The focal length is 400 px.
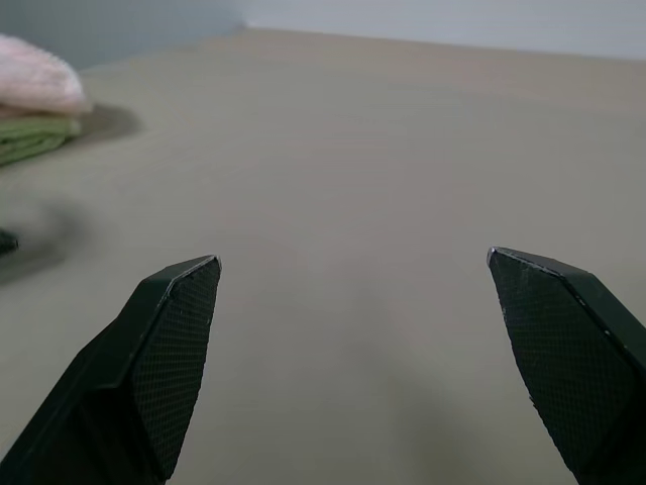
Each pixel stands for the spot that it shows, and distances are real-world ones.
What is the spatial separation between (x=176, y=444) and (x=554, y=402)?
7.0cm

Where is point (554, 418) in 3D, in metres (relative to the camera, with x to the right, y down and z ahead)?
(0.045, 0.033, 0.074)

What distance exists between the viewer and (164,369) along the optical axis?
6.7 centimetres

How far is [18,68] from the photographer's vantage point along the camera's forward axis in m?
0.375

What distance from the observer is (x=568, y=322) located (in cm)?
7.0

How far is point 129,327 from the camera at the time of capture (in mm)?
64

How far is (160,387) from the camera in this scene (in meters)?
0.065

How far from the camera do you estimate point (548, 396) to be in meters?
0.076

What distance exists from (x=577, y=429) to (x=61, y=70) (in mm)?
481

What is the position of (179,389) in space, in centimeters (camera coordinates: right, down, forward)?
(-2.5, 2.7, 7.2)

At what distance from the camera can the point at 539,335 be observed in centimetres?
7.9

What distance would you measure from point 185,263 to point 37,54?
441 millimetres

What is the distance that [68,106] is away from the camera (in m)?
0.380

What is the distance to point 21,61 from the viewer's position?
379mm

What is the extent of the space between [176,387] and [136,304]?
0.016 meters

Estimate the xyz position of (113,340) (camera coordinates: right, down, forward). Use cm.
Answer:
(-3.2, 1.6, 6.2)

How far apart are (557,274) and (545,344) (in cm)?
1.4
